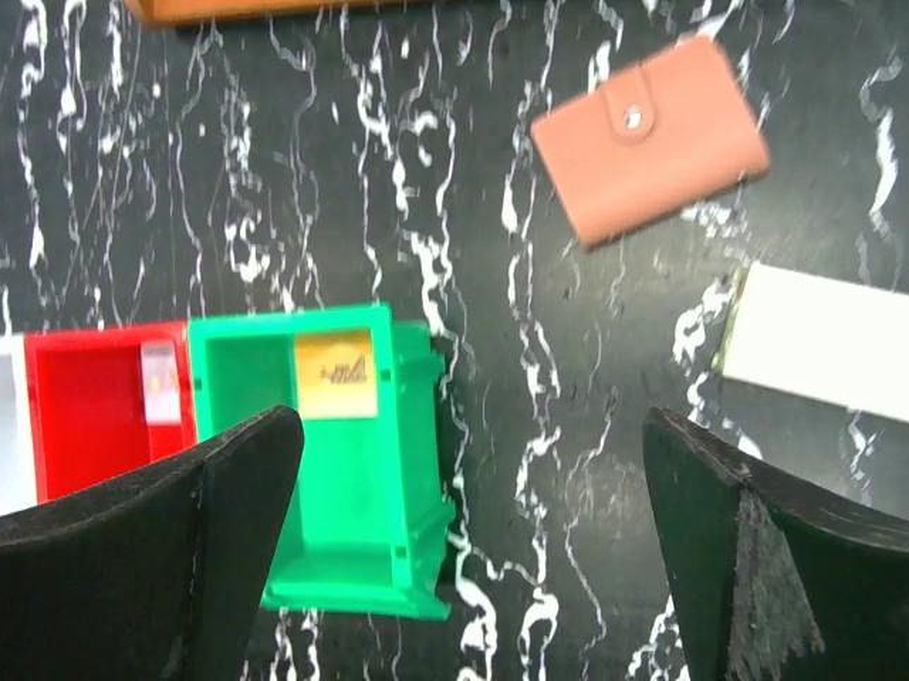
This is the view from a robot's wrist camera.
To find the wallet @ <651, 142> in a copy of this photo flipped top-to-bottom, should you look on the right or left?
right
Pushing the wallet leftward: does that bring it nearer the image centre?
yes
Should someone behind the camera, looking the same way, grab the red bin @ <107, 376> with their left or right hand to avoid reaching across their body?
left
